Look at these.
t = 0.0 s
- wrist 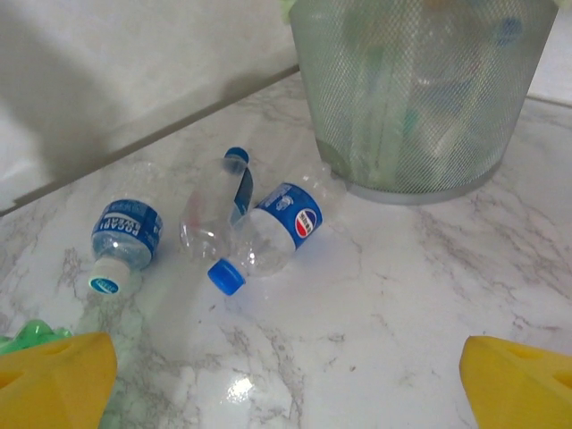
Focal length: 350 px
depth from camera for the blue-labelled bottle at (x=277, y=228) 31.2 cm
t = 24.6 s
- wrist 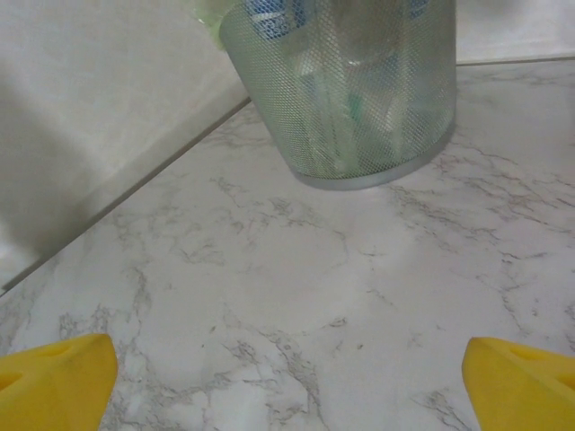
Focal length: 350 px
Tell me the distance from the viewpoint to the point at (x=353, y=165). 36.8 cm
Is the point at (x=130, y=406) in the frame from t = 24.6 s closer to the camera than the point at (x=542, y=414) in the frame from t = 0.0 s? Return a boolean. False
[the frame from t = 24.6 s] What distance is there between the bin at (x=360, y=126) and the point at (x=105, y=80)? 48.3 cm
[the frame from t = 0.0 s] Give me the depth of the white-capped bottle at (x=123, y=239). 33.5 cm
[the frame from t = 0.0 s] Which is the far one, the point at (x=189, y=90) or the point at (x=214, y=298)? The point at (x=189, y=90)
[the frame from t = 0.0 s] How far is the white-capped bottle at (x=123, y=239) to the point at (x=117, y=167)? 25.6 cm
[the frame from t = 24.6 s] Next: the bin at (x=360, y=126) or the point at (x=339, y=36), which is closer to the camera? The point at (x=339, y=36)
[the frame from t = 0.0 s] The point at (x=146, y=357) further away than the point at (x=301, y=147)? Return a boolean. False
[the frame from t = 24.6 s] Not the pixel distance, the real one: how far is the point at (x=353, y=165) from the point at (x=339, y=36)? 13.0 cm
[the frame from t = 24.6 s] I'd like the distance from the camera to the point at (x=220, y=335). 30.8 cm
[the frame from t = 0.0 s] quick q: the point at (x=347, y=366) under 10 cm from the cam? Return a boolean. False
